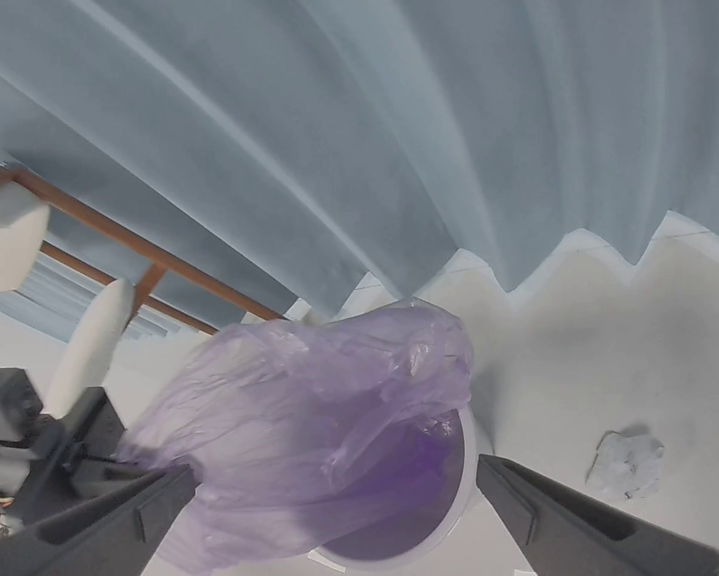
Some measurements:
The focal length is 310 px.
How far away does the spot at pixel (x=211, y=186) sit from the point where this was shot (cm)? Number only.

42.2

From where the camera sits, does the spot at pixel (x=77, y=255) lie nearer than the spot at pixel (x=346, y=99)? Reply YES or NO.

NO

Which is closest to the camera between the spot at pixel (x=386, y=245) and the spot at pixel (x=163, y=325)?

spot at pixel (x=386, y=245)

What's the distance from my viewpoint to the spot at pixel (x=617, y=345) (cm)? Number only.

37.8

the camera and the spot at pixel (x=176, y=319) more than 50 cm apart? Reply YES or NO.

YES

